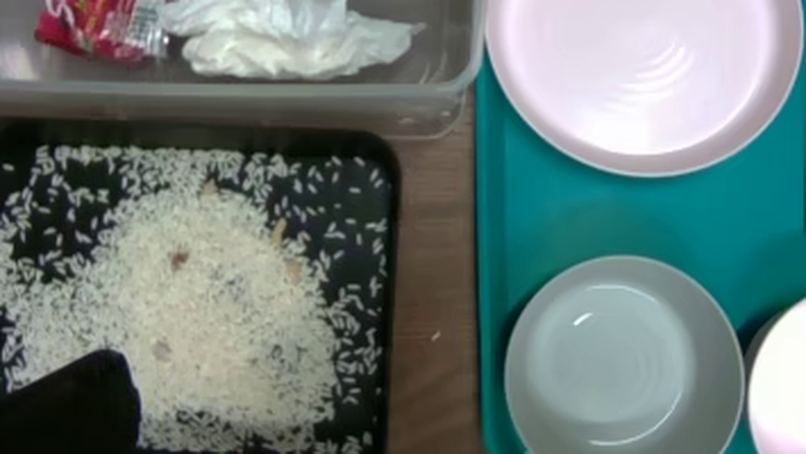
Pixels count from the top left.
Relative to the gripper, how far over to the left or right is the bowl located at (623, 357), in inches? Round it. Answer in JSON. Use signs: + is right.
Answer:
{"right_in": 3}
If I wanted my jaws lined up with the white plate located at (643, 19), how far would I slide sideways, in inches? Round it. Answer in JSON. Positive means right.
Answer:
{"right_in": 4}
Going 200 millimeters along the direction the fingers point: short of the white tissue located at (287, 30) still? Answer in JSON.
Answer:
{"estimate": true}
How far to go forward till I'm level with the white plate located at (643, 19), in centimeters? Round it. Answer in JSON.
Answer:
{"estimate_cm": 36}
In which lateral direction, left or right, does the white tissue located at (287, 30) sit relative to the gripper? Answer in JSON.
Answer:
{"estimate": "left"}
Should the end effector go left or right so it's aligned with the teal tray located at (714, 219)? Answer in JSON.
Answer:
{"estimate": "right"}
